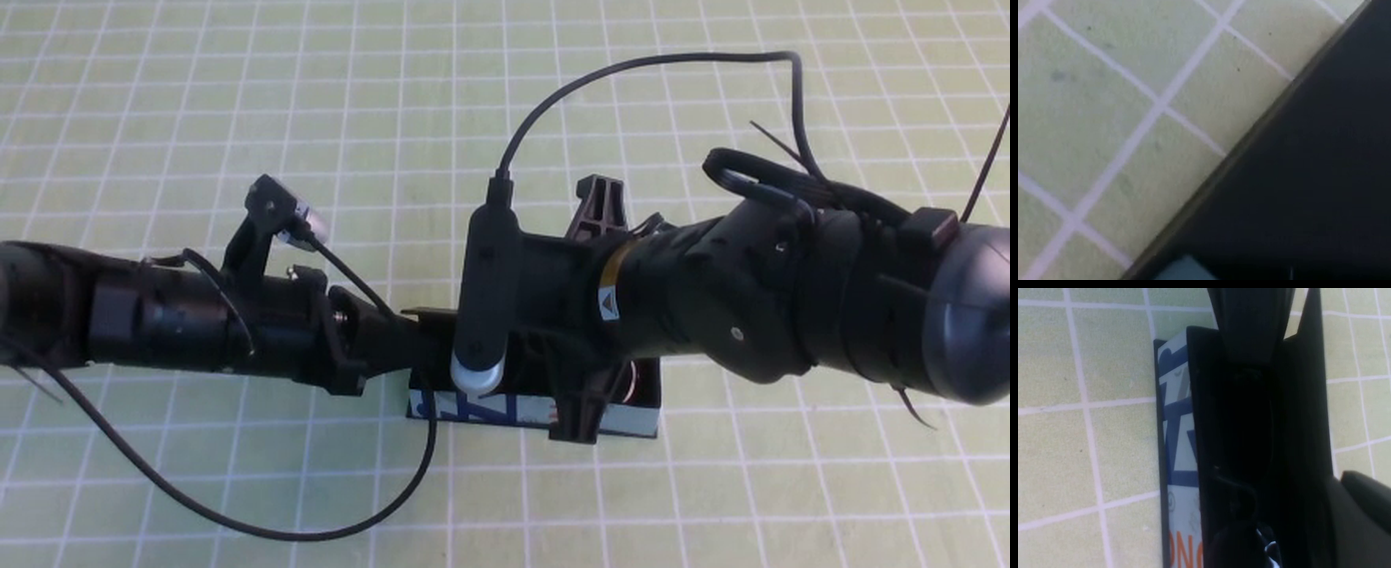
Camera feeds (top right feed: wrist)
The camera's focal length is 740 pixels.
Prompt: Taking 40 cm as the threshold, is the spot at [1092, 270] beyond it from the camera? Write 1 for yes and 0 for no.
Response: 0

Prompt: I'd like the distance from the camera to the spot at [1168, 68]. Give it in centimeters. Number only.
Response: 19.4

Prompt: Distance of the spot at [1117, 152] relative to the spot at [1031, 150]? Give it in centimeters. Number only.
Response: 2.2

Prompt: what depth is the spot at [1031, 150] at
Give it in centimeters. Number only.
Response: 15.3

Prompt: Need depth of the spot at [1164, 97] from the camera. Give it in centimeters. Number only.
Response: 18.7

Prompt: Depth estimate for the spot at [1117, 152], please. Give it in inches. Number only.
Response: 6.6

